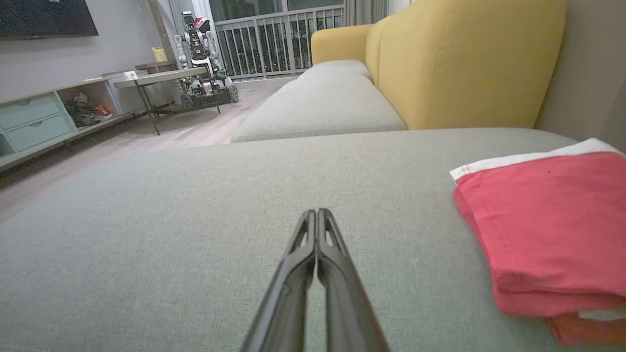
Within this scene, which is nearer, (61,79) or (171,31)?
(61,79)

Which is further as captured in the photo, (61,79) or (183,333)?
(61,79)

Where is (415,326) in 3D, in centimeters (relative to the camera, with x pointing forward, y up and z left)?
(19.1, -10.4, -8.2)

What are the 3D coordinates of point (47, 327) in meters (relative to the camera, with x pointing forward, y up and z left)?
(0.224, -0.132, 0.266)

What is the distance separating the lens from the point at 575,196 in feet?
0.620

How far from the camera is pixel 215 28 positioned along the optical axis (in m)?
3.745

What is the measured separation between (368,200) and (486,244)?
0.130 m

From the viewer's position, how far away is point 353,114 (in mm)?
745

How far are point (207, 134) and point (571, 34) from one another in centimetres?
210.6

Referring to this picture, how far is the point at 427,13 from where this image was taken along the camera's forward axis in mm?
590

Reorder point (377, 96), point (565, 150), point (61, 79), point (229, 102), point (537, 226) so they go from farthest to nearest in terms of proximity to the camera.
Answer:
point (229, 102) > point (61, 79) > point (377, 96) > point (565, 150) > point (537, 226)

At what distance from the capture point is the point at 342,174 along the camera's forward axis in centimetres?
35.4

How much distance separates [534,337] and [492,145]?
335 millimetres

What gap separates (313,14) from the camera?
344.8 centimetres

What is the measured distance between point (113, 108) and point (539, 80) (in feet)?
9.968

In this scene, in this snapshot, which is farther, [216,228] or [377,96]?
[377,96]

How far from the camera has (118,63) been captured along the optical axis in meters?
2.579

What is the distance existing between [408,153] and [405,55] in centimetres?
56.7

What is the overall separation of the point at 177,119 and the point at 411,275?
297.0cm

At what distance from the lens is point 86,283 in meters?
0.253

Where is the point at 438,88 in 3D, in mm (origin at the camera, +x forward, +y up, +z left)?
(606, 273, -319)

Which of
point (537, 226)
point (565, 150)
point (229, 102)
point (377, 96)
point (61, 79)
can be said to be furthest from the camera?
point (229, 102)

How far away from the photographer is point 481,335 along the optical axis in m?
0.180
